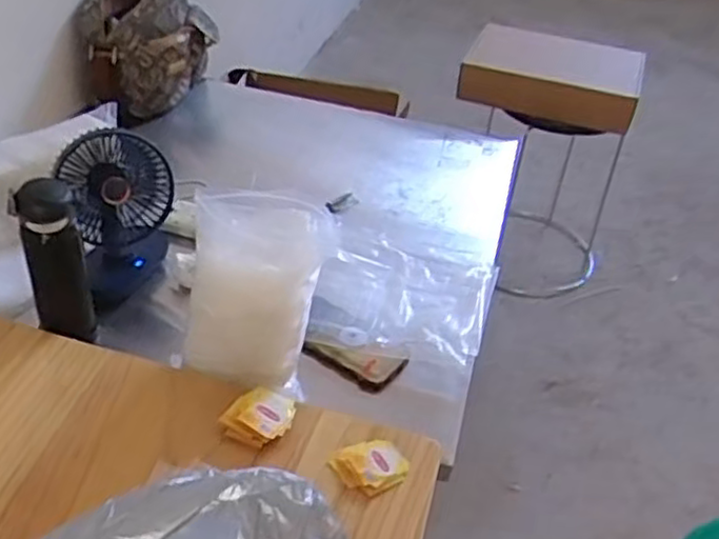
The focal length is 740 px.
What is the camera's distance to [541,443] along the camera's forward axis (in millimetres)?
1478

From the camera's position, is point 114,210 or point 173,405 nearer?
point 173,405

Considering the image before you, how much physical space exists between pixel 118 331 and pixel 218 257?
32.0cm

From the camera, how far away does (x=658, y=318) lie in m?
1.797

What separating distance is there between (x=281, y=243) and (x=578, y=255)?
1.397 metres

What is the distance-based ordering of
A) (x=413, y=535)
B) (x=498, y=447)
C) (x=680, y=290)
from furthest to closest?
(x=680, y=290), (x=498, y=447), (x=413, y=535)

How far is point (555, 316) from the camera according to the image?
1795 mm

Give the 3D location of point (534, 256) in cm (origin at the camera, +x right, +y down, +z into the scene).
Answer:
(46.9, -3.5, 199.7)

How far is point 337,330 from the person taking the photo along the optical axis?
96.6 cm

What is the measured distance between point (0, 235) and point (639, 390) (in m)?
1.281

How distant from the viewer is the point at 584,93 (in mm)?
1641

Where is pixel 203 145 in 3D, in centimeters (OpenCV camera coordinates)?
(-31.4, -24.9, 148.2)

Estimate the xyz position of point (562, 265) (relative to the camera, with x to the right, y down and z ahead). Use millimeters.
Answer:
(532, -10, 1951)

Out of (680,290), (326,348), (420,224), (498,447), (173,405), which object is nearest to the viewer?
(173,405)

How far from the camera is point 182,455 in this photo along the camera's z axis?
75.3cm

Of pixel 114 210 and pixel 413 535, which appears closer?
pixel 413 535

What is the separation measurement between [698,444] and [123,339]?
3.713 feet

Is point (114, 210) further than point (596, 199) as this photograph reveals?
No

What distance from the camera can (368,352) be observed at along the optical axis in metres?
0.940

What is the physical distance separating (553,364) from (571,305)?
0.765ft

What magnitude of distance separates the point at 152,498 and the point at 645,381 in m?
1.361

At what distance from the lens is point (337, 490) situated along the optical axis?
735 mm

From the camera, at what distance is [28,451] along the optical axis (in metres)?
0.725
